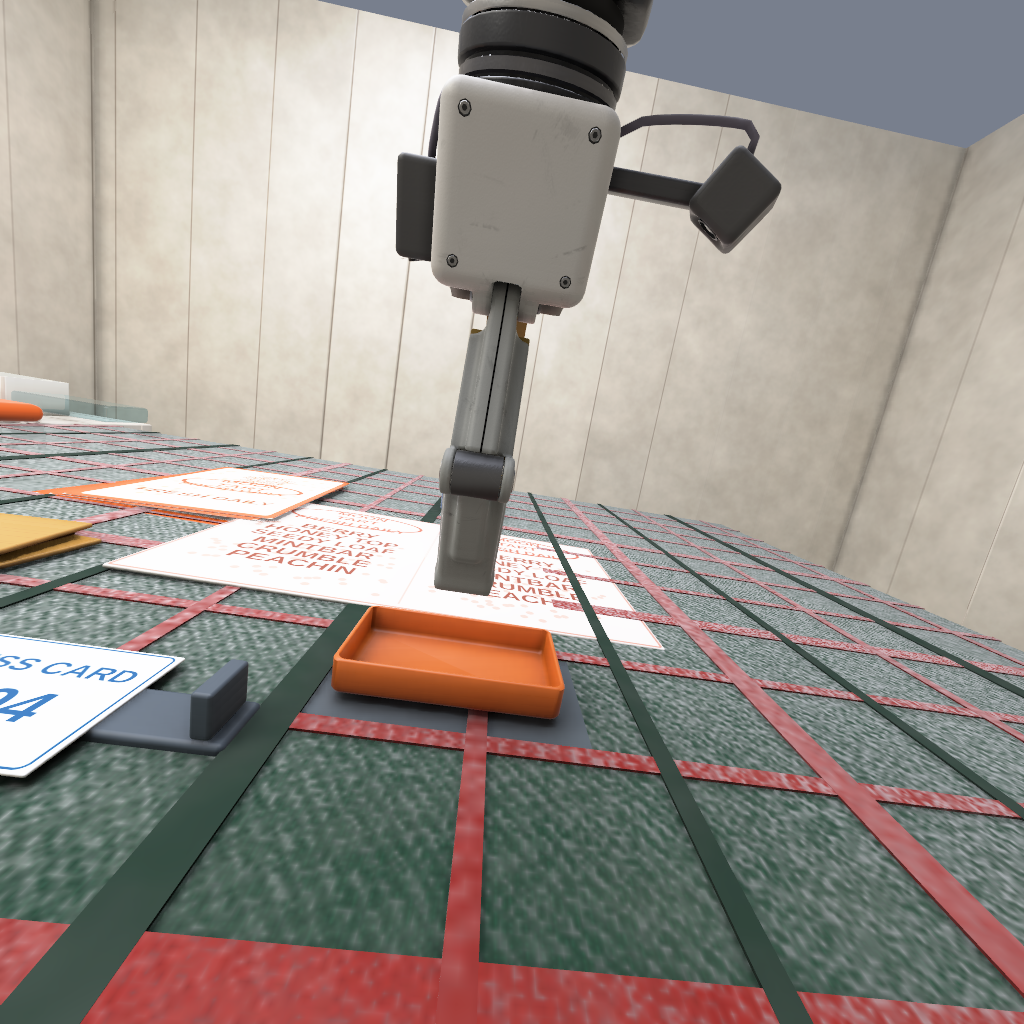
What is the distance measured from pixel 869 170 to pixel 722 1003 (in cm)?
273.3

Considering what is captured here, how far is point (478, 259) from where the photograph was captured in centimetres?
15.5

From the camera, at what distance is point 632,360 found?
192.3 centimetres

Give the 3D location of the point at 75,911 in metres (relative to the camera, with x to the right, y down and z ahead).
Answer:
(-0.140, 0.128, 0.136)

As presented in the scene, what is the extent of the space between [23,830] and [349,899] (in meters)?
0.124

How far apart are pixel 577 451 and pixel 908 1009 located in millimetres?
1908

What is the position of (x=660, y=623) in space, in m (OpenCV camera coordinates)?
(0.158, 0.119, 0.453)

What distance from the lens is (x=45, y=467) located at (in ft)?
2.165

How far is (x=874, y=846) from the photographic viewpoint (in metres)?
0.215

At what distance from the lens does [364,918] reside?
5.82 inches

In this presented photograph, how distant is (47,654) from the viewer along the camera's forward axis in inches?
9.48

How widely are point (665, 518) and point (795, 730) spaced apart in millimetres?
1012

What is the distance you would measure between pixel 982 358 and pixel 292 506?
7.855ft

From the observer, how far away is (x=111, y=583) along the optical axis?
1.130 feet

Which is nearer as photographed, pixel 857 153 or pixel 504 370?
pixel 504 370

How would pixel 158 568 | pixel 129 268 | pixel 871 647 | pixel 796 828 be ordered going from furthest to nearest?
1. pixel 129 268
2. pixel 871 647
3. pixel 158 568
4. pixel 796 828

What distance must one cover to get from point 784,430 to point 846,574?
76.3cm

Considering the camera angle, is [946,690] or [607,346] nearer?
[946,690]

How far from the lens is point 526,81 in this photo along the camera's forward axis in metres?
0.143

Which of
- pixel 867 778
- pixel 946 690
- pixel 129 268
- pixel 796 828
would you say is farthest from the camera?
pixel 129 268

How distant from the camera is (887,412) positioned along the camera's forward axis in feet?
6.478

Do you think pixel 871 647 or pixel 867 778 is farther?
pixel 871 647

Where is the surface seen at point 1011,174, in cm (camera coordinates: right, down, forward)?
(189.2, -127.9, 161.5)
